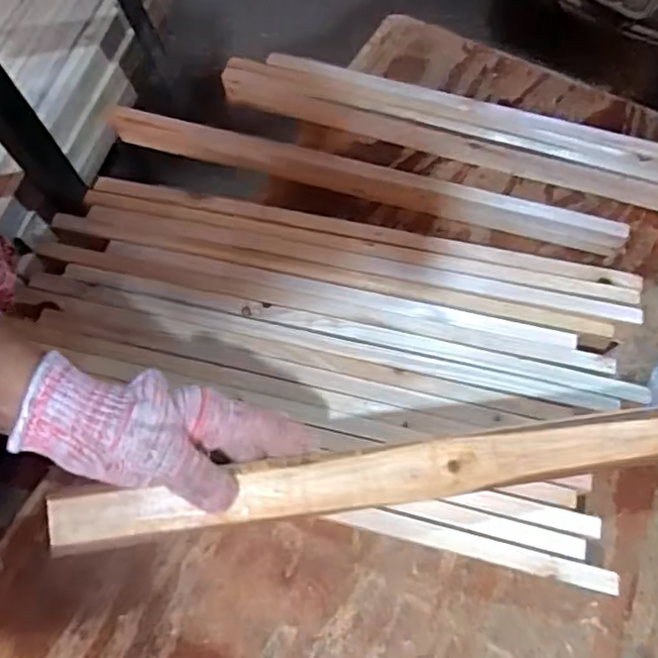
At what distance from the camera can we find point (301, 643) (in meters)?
0.465

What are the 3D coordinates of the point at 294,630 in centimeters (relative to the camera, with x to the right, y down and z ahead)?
(-2.4, 22.1, 46.9)

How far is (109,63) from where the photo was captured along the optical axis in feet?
2.903

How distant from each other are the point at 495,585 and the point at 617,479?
13.0 centimetres

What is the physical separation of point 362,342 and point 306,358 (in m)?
0.047

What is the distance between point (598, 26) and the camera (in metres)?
0.935

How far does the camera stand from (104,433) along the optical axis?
35.7cm

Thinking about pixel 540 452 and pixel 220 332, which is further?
pixel 220 332

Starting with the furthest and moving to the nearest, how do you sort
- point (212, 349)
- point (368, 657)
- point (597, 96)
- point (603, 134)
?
point (597, 96), point (603, 134), point (212, 349), point (368, 657)

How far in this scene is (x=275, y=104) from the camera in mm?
624

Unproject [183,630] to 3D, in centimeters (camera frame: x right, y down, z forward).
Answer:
(-10.5, 22.1, 47.5)

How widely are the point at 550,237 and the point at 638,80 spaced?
592 mm

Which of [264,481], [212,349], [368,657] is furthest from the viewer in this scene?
[212,349]

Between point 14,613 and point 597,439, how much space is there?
1.439ft

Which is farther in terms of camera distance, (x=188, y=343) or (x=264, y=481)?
(x=188, y=343)

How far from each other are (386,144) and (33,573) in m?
0.480

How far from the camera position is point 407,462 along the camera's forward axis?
0.410 m

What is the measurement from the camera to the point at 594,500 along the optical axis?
19.20 inches

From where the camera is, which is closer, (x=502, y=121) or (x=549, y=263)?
(x=549, y=263)

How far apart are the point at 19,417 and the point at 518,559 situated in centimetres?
34.0

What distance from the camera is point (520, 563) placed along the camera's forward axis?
1.466 ft

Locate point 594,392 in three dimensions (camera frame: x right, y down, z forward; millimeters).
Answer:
(212, 51, 485)

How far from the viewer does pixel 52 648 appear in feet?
1.552
